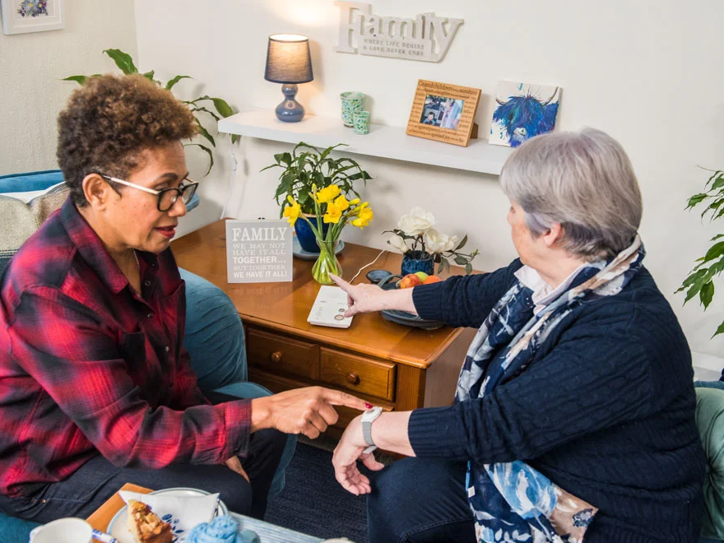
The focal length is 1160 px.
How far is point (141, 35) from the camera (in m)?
3.602
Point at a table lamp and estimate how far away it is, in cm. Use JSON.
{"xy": [289, 71], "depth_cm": 324.8}
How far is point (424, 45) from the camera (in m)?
3.199
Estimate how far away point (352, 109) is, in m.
3.278
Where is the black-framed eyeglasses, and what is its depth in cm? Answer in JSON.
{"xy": [164, 194], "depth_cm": 228.9}
